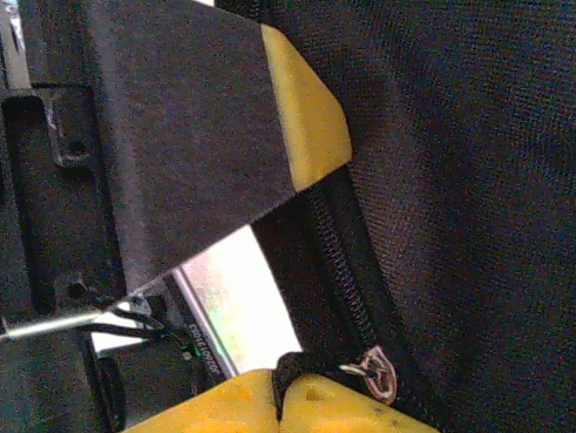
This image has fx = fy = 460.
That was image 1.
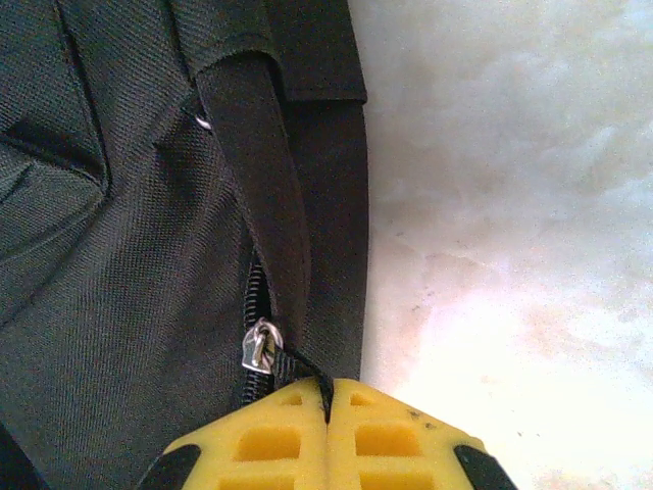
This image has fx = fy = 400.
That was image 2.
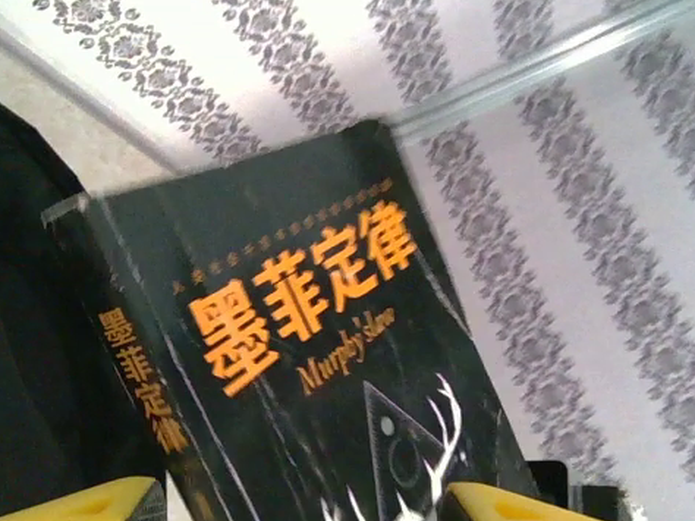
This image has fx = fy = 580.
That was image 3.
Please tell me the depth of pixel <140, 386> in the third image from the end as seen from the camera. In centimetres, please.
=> approx. 29.9 cm
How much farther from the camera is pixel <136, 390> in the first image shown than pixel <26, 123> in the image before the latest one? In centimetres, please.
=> 18.1 cm
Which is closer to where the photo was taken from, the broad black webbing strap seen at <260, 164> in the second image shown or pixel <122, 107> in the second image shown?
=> the broad black webbing strap seen at <260, 164> in the second image shown
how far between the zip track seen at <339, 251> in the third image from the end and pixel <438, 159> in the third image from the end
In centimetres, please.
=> approx. 3.6 cm
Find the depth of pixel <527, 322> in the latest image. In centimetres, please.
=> approx. 74.3 cm
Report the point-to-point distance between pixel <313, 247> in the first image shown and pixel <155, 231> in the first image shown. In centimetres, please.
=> approx. 5.7 cm
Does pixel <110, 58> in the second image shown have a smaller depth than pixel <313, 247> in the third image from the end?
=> yep
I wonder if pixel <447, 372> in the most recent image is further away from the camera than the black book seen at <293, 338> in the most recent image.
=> yep
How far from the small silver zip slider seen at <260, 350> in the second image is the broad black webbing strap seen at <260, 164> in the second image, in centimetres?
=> approx. 4.3 cm
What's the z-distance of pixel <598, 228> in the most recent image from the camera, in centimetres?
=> approx. 74.5 cm
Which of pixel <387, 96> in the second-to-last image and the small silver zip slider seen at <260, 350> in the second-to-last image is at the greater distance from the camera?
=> pixel <387, 96> in the second-to-last image
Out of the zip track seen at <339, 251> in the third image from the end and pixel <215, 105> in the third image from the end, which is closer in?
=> pixel <215, 105> in the third image from the end
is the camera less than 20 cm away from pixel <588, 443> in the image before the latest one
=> yep
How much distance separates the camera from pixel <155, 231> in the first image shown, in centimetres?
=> approx. 8.2 cm
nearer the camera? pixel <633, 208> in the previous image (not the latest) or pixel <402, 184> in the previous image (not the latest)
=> pixel <633, 208> in the previous image (not the latest)
